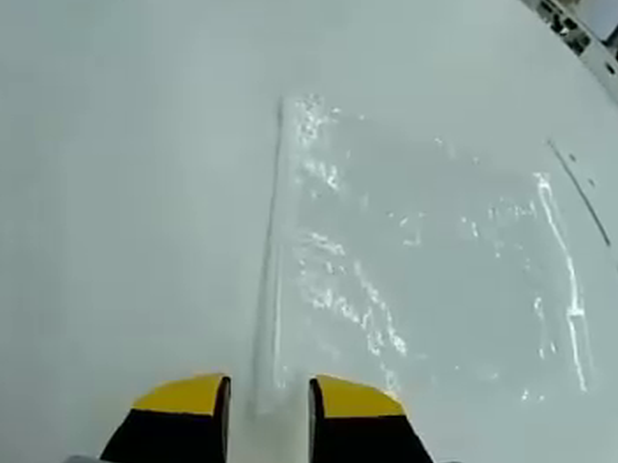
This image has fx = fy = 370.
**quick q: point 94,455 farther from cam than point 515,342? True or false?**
False

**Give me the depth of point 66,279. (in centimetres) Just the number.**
12.3

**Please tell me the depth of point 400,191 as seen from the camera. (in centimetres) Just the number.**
20.6

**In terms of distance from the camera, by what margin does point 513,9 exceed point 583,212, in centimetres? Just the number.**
35.9

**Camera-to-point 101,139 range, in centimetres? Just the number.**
15.7

